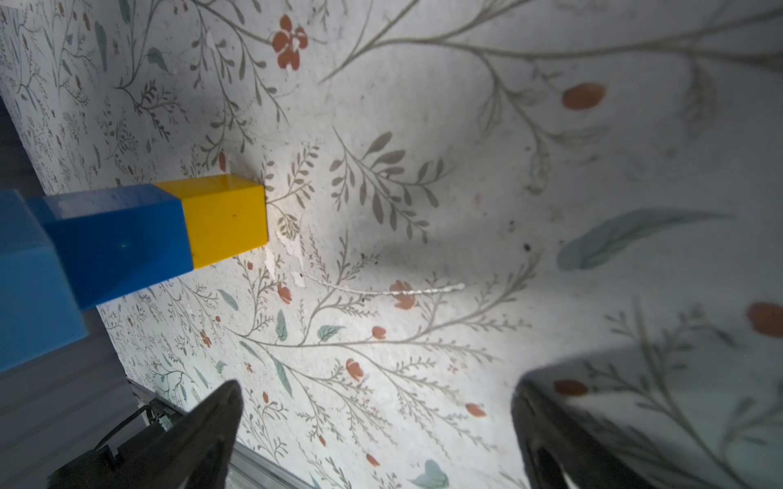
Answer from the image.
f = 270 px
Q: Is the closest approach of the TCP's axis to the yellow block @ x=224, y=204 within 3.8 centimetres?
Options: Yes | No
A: No
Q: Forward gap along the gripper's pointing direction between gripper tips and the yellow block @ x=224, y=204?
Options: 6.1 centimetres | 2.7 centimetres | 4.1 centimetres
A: 6.1 centimetres
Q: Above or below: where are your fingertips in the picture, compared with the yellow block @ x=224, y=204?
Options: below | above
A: below
